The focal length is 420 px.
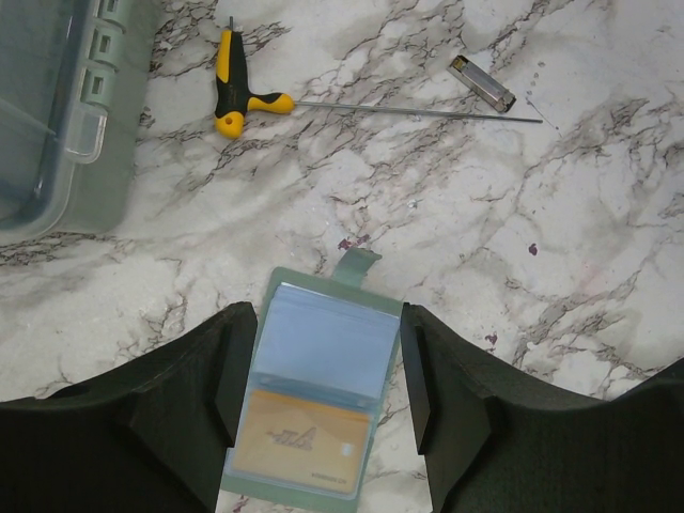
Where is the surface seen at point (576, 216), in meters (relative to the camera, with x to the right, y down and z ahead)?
(0.190, -0.037, 0.342)

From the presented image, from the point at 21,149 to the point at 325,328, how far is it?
198 mm

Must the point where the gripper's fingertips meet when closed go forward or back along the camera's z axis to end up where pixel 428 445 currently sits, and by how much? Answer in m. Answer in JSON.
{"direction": "back", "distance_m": 0.038}

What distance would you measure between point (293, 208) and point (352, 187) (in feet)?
0.155

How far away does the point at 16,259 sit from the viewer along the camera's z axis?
284 millimetres

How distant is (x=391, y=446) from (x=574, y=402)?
0.271 metres

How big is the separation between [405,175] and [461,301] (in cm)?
10.7

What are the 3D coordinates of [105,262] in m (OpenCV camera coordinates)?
(-0.168, 0.000, 0.291)

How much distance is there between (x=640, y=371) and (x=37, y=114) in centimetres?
43.6

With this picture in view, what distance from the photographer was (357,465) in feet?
0.968

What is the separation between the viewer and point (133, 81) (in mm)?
262

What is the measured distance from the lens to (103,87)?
0.189m

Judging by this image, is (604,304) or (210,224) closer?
(210,224)

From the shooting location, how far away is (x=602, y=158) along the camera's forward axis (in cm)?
34.8

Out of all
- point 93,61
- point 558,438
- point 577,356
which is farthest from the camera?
point 577,356

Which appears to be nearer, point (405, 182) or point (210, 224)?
point (210, 224)

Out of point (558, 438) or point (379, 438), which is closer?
point (558, 438)

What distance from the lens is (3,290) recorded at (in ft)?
0.923

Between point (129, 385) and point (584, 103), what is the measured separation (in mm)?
396

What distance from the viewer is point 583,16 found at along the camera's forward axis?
0.354 m

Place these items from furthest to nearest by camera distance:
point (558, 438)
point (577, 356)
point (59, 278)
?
1. point (577, 356)
2. point (59, 278)
3. point (558, 438)

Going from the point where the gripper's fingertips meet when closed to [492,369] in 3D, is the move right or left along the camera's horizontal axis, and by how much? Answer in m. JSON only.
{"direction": "right", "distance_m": 0.037}

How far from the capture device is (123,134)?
0.261 metres

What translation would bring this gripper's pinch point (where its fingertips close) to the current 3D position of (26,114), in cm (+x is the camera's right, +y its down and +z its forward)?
(-12.1, -7.7, 1.6)

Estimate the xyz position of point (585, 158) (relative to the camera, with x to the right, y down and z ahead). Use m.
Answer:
(0.200, -0.086, 0.346)

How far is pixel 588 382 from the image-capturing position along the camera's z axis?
336 millimetres

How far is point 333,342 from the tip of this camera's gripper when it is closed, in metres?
0.154
